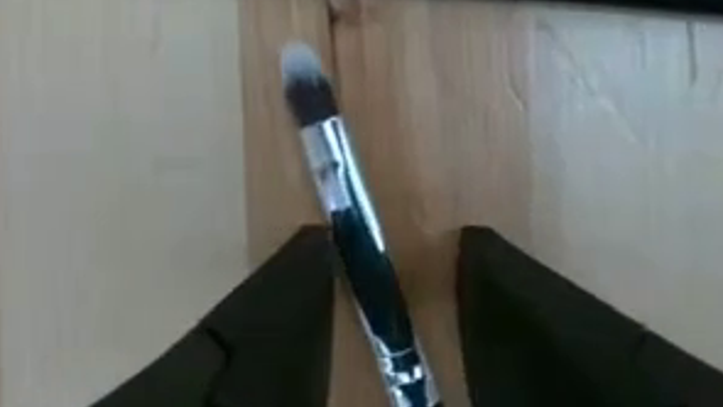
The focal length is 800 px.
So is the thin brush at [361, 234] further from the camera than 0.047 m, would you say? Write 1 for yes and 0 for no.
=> 1
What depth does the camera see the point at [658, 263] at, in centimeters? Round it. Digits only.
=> 10
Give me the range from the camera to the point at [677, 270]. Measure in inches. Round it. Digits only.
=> 4
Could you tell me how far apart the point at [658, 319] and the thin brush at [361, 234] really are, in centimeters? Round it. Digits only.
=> 4
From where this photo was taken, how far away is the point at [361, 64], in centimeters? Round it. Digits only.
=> 9
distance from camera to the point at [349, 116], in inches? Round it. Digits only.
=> 4
